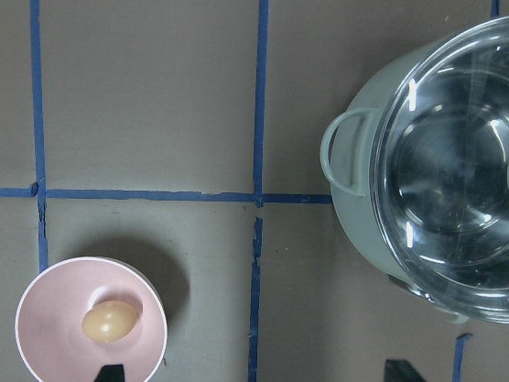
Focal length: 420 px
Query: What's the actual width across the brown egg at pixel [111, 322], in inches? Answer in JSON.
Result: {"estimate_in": 2.1}
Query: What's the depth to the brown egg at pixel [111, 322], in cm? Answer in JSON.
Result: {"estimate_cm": 44.6}
